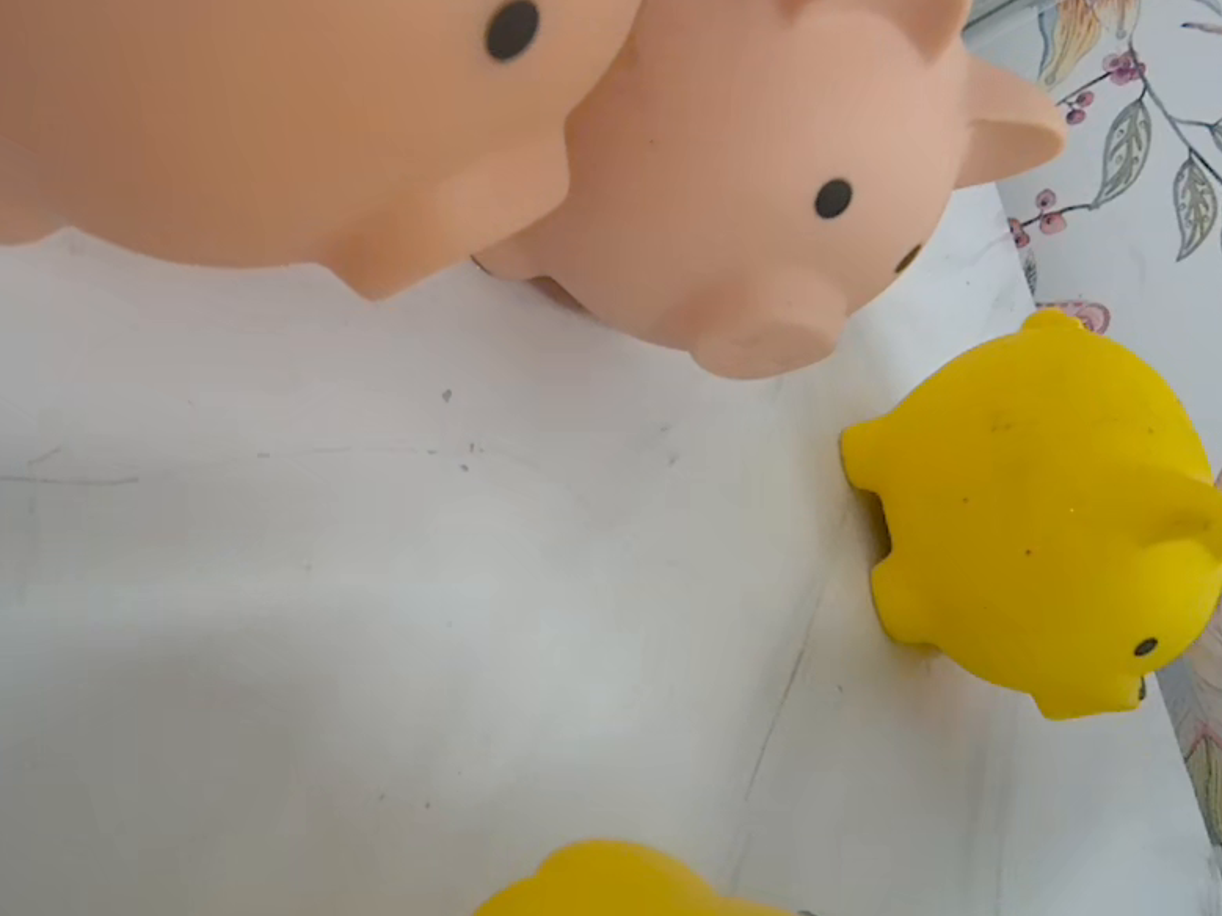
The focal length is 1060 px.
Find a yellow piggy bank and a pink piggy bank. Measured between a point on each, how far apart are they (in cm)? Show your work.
Yellow piggy bank: at (1073, 545), depth ≈ 30.3 cm
Pink piggy bank: at (791, 113), depth ≈ 18.2 cm
Gap in the image plane ≈ 12.8 cm
Depth gap = 30.3 − 18.2 = 12.1 cm
Total distance = √(gap in the image plane² + depth gap²) = √(12.8² + 12.1²) = 17.6 cm
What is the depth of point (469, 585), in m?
0.20
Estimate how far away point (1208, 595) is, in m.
0.31
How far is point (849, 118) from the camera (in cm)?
18.5
